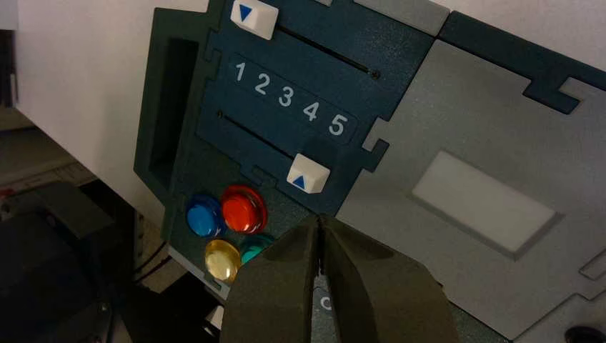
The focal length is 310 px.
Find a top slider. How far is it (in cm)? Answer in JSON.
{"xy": [254, 18], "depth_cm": 13.3}
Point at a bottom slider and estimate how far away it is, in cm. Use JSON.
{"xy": [307, 174], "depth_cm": 14.6}
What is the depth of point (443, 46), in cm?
11.8
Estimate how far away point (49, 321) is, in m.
0.233
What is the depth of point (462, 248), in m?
0.139
